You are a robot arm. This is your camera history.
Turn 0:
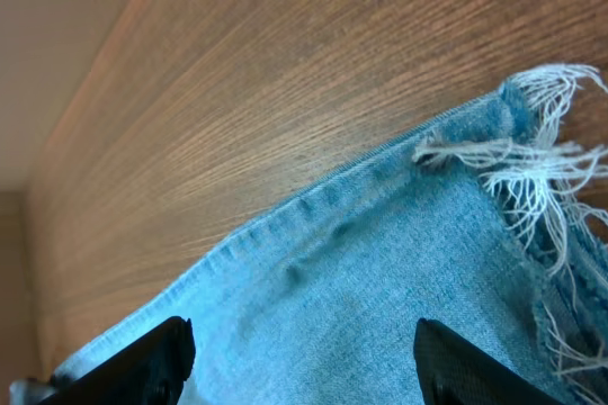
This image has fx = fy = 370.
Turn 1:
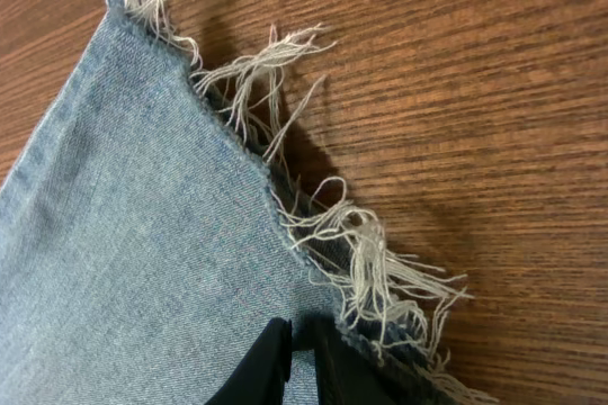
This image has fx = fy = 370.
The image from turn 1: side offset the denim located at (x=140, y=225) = 2.3 inches to the left
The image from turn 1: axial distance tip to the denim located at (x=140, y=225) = 1.7 inches
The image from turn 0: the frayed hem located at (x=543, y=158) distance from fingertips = 3.3 inches
